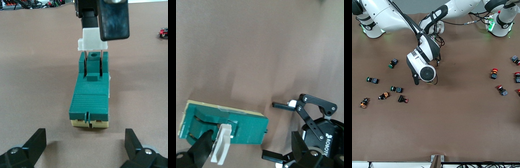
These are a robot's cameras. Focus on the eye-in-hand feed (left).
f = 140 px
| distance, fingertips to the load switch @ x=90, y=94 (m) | 0.05 |
